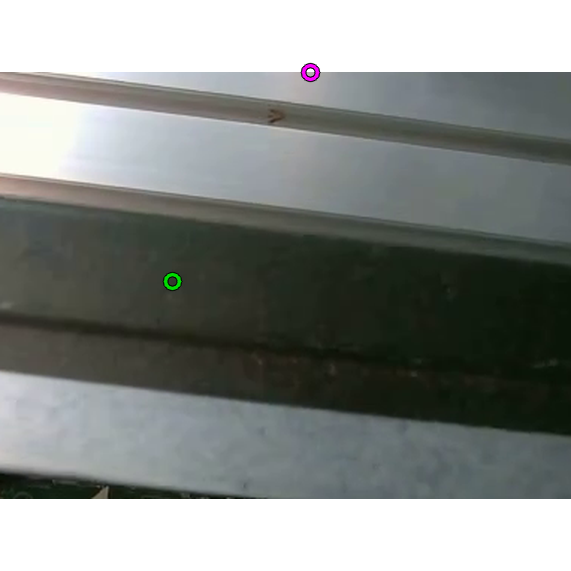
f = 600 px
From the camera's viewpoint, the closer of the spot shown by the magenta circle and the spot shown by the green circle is the spot shown by the green circle.
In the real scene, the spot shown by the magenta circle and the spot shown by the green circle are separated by 7.9 inches, point to point.
